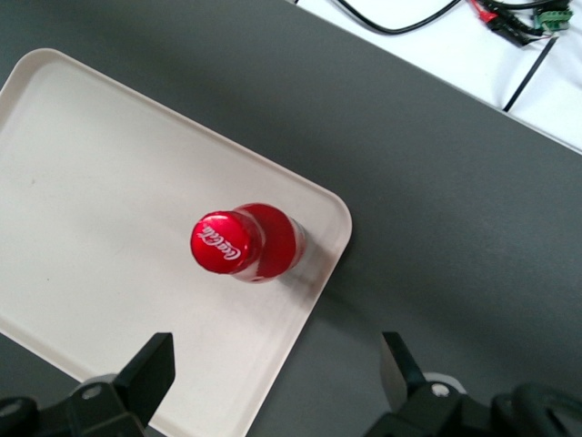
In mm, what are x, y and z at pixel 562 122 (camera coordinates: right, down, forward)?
(259, -93, 336)

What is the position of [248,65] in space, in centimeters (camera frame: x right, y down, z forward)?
(-4.7, -15.5, 35.2)

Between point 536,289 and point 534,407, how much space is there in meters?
0.282

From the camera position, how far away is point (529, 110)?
13.33 inches

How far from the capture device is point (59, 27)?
14.53 inches

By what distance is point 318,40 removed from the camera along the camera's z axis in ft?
1.146

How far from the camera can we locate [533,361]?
31.3cm

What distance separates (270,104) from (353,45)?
101 millimetres

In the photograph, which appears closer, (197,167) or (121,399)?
(121,399)

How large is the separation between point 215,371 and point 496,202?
31.0 centimetres

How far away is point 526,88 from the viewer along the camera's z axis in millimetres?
340

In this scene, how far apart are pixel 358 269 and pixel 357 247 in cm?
2.0

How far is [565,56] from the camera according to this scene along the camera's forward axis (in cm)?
33.9

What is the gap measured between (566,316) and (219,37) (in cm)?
42.5

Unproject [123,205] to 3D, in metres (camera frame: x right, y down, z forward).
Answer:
(-0.172, -0.014, 0.349)

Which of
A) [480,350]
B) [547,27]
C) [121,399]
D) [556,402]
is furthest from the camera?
[547,27]

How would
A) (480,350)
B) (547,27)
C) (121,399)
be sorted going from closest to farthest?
1. (121,399)
2. (480,350)
3. (547,27)

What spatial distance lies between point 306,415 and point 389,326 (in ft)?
0.370

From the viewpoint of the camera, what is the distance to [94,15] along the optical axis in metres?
0.367

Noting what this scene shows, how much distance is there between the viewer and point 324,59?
1.140 ft

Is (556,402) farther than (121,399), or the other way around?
(556,402)

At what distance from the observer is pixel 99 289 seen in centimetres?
34.4

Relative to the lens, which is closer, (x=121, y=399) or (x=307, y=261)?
(x=121, y=399)
